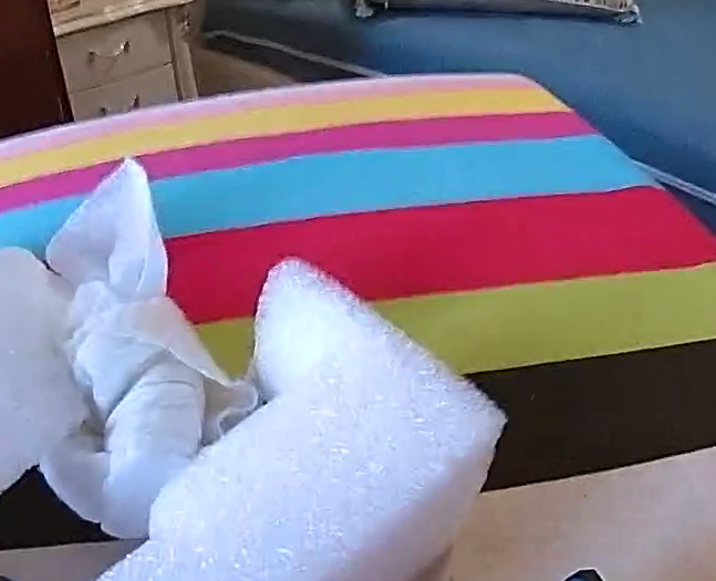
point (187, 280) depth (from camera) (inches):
10.3
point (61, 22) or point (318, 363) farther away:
point (61, 22)
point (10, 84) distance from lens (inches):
27.2
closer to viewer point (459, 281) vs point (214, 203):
point (459, 281)
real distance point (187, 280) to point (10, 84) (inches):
23.2
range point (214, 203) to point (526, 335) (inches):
6.4
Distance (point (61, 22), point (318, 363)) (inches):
64.2
